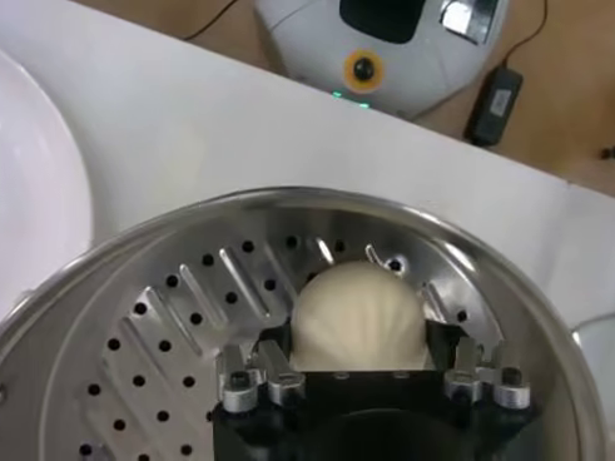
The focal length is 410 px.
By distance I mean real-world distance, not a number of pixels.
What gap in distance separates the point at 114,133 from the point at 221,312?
0.214 meters

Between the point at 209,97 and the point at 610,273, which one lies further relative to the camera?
the point at 610,273

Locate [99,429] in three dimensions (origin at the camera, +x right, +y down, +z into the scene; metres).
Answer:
(-0.117, 0.113, 0.241)

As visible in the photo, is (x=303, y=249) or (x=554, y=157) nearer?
(x=303, y=249)

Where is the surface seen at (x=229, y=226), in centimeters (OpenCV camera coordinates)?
(-4.2, -0.2, 23.2)

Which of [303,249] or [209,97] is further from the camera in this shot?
[209,97]

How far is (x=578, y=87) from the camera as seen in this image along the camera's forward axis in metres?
1.199

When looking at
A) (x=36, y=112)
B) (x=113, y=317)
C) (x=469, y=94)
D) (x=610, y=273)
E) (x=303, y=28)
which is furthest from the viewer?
(x=469, y=94)

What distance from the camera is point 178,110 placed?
0.368 metres

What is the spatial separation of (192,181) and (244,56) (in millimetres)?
819

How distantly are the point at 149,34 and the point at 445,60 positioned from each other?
705 millimetres

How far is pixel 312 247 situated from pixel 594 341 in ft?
1.188

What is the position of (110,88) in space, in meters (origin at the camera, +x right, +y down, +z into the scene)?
(-0.164, -0.119, 0.362)

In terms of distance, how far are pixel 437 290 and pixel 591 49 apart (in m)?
1.371

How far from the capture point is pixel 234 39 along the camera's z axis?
107.7 centimetres

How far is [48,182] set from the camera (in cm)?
35.2

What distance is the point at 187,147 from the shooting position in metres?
0.371

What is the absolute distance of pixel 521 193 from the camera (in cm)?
39.8

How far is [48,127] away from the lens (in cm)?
34.3

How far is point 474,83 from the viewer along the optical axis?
46.81 inches

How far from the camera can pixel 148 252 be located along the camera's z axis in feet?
0.739

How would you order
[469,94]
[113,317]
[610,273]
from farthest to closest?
[469,94] > [610,273] > [113,317]

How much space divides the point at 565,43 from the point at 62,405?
1.481m
